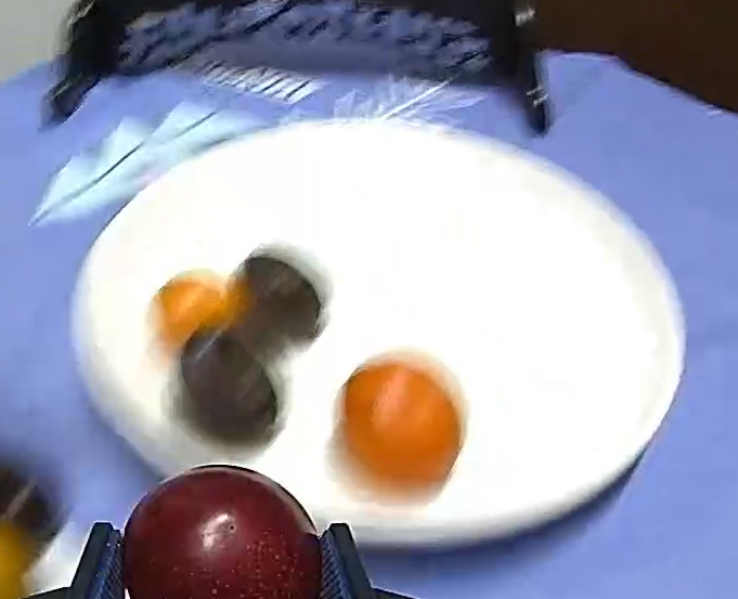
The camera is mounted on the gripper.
What's the 3D distance point column 320, row 406 to point column 334, row 154? Give it in cm.
16.7
Determine whether point column 334, row 154 or point column 320, row 406 is closer to the camera.
point column 320, row 406
What is the depth value of point column 99, row 480? Give it in cm.
22.4
